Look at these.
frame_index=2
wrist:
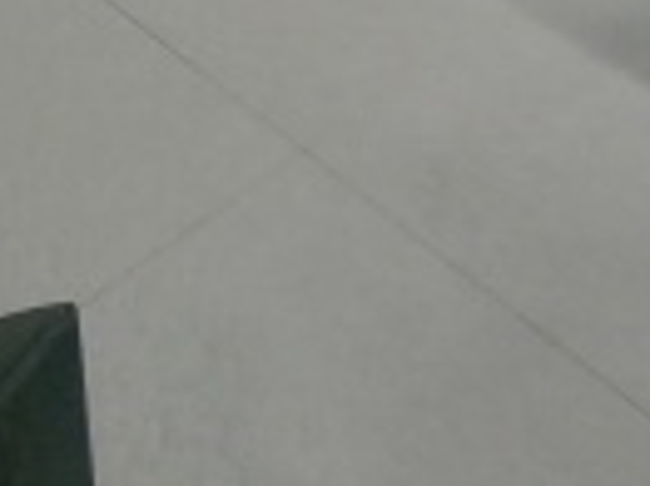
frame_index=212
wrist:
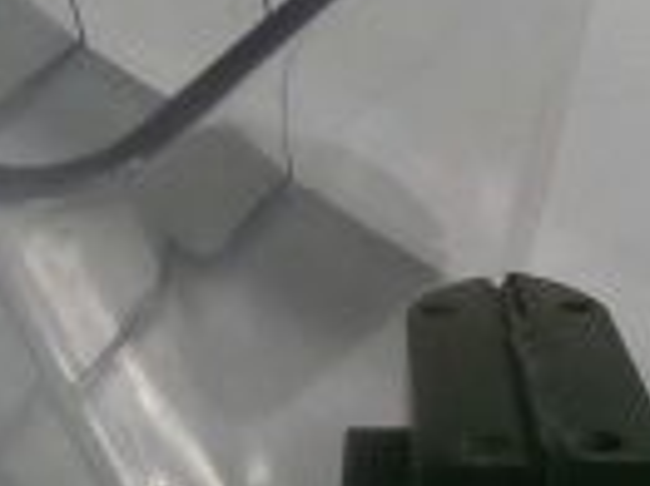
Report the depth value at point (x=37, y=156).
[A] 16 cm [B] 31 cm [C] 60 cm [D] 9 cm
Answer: [A]
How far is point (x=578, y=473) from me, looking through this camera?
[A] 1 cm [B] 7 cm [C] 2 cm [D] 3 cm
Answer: [B]
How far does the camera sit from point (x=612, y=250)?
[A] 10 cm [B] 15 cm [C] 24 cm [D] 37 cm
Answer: [B]
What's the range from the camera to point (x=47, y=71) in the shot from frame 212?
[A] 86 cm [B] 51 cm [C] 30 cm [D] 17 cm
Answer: [D]
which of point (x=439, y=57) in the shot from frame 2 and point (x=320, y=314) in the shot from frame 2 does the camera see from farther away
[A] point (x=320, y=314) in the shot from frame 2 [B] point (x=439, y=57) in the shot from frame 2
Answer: [B]
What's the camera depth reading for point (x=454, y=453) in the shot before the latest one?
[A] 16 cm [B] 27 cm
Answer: [A]
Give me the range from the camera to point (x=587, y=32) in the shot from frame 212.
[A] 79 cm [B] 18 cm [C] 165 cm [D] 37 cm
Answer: [B]
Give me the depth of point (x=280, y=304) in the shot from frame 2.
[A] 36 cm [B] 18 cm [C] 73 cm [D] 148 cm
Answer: [B]
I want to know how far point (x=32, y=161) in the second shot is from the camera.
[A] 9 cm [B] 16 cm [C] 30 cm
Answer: [B]
